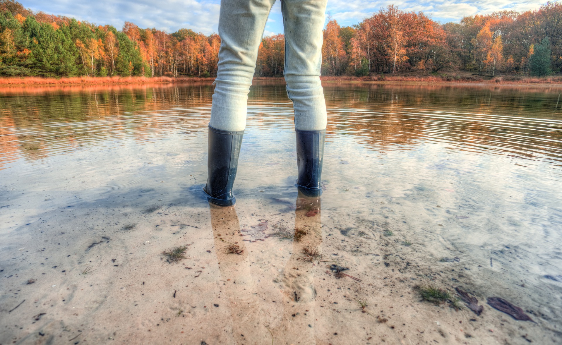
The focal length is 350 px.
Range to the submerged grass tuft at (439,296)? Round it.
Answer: around 86 cm
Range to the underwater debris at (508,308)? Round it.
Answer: around 83 cm
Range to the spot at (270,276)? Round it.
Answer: around 93 cm
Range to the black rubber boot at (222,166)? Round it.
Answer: around 134 cm
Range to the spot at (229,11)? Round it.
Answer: around 125 cm
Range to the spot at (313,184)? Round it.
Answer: around 146 cm
